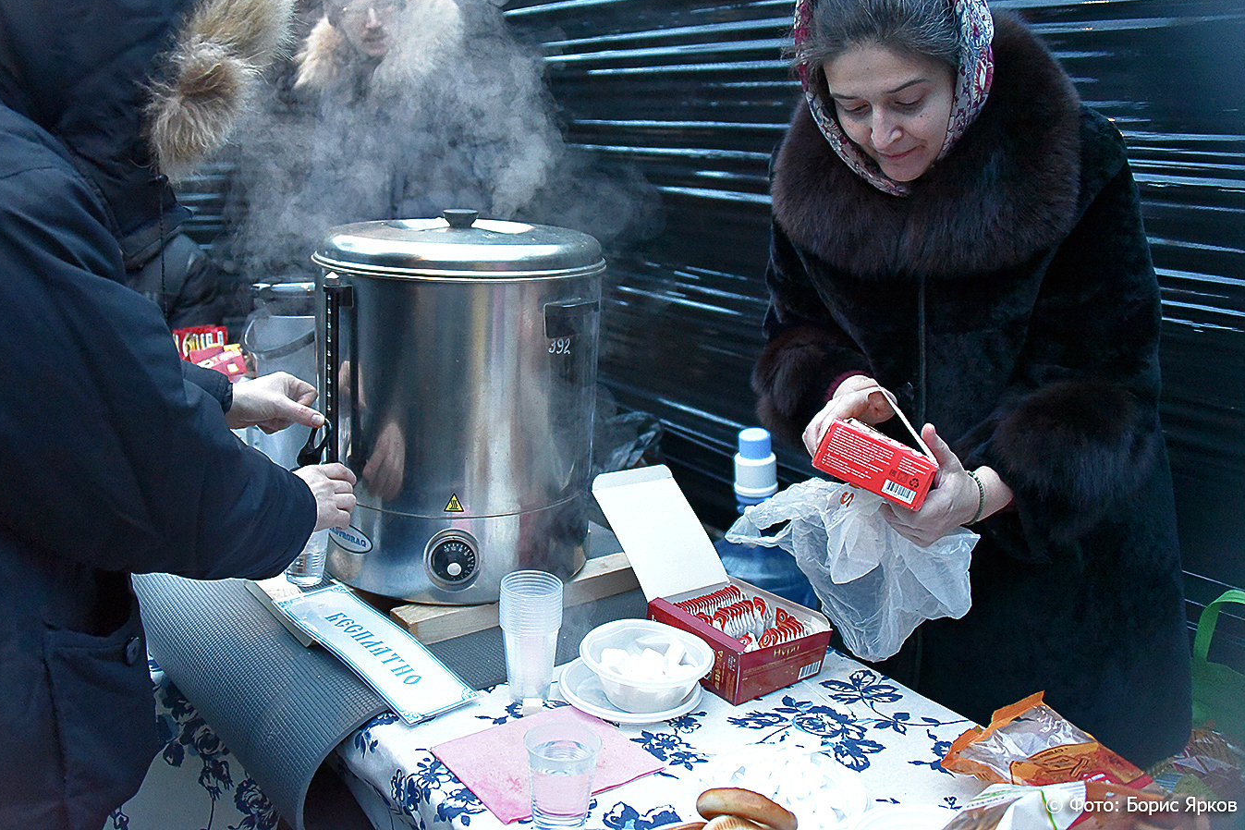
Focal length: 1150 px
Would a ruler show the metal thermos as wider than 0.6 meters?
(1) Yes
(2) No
(2)
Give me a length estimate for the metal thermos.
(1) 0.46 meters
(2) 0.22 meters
(1)
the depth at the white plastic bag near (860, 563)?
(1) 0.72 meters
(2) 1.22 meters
(2)
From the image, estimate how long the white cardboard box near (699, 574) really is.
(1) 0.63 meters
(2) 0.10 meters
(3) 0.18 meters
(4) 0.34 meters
(4)
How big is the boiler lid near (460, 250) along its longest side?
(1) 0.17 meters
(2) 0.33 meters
(2)
